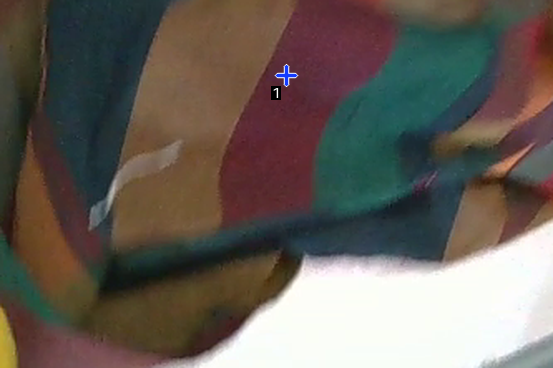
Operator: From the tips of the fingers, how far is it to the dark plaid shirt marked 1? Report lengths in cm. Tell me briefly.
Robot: 12.1 cm.
